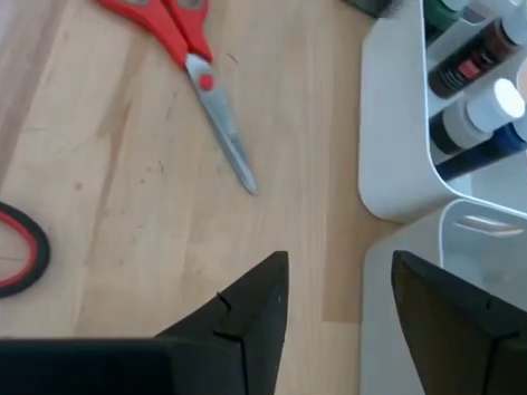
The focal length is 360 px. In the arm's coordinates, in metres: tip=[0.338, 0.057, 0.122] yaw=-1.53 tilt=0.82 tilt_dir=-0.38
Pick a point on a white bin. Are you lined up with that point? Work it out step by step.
White bin: pixel (505, 251)
Spot straight below the gripper: (237, 302)
Gap right in the image ≈ 0.194 m
Gap up in the image ≈ 0.043 m
Image right, in the arm's axes = (cos(yaw), sin(yaw)) = (cos(-1.53), sin(-1.53)) = (0.041, -0.999)
Image up, in the arm's axes = (-sin(yaw), cos(yaw)) = (0.999, 0.041)
Move = gap right × image right + gap up × image up = 0.194 × (0.041, -0.999) + 0.043 × (0.999, 0.041) = (0.051, -0.192) m
Goal = tip + move = (0.338, 0.057) + (0.051, -0.192) = (0.389, -0.135) m
Distance to move = √(0.051² + (-0.192)²) = 0.199 m
Lined up (within 0.02 m)? 0.199 ≥ 0.02, so no
